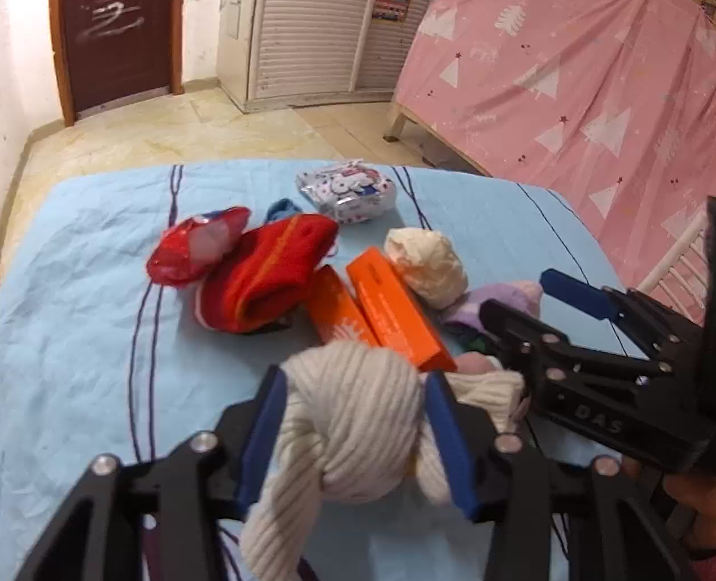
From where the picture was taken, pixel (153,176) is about 10 in away.
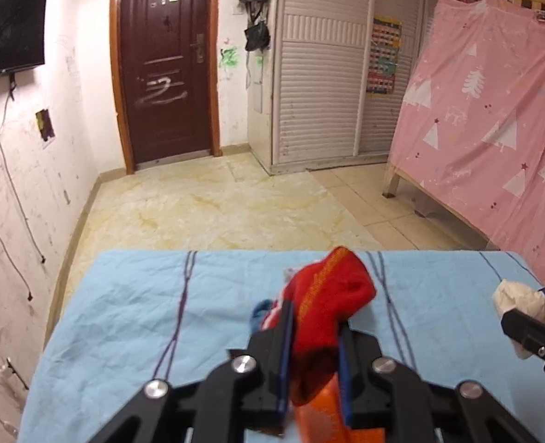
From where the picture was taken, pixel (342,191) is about 79 in away.
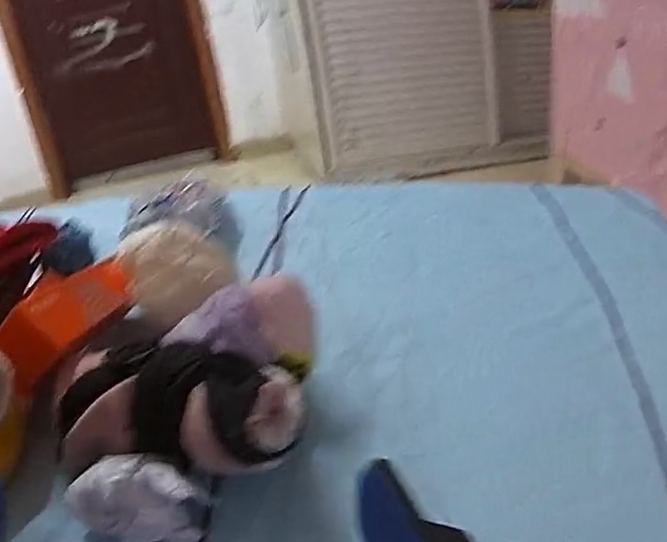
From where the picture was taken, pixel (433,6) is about 82 in away.
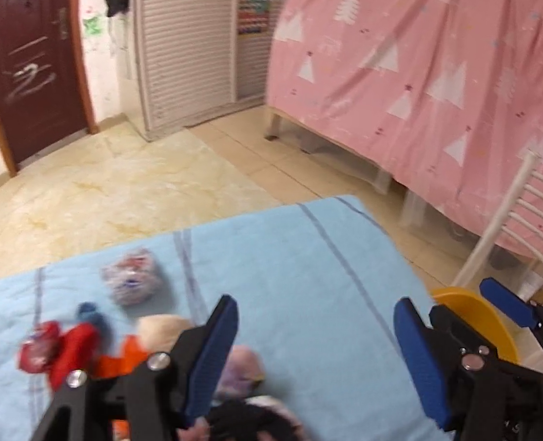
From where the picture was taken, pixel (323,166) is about 72 in away.
